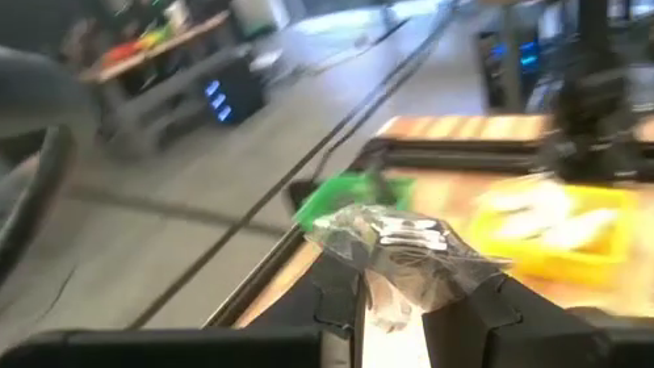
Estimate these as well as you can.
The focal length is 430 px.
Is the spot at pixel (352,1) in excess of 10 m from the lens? no
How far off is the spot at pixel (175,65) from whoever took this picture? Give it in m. Close to 3.62 m.
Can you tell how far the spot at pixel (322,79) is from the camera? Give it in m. I'd say 4.07 m.
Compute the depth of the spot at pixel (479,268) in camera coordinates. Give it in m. Looks like 0.08 m.
